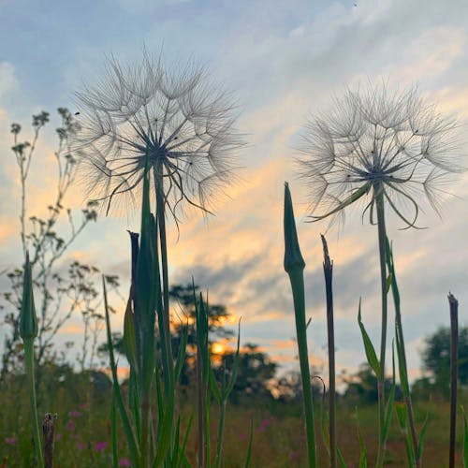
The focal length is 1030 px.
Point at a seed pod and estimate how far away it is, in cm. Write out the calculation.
Location: (28, 305)
Endpoints: (27, 253), (28, 337)
Apparent size = sqrt((28 - 27)^2 + (337 - 253)^2) = 84 px
Physical size ≈ 4.8 cm
Distance from the camera = focal length * physical size / apparent size = 1030 * 4.8 / 84 = 58.9 cm
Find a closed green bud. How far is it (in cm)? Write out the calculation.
Location: (291, 236)
Endpoints: (285, 182), (294, 268)
Apparent size = sqrt((294 - 285)^2 + (268 - 182)^2) = 86 px
Physical size ≈ 4.7 cm
Distance from the camera = focal length * physical size / apparent size = 1030 * 4.7 / 86 = 56.3 cm
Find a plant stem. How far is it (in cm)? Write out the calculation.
Location: (165, 278)
Endpoints: (159, 164), (167, 394)
Apparent size = sqrt((167 - 159)^2 + (394 - 164)^2) = 230 px
Physical size ≈ 14.4 cm
Distance from the camera = focal length * physical size / apparent size = 1030 * 14.4 / 230 = 64.5 cm
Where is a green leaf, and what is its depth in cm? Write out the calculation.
Location: (389, 402)
Endpoints: (384, 444), (392, 345)
Apparent size = sqrt((392 - 384)^2 + (444 - 345)^2) = 99 px
Physical size ≈ 6.7 cm
Distance from the camera = focal length * physical size / apparent size = 1030 * 6.7 / 99 = 69.7 cm
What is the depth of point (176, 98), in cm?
83.9
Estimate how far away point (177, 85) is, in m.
0.841
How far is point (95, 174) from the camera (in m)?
0.868
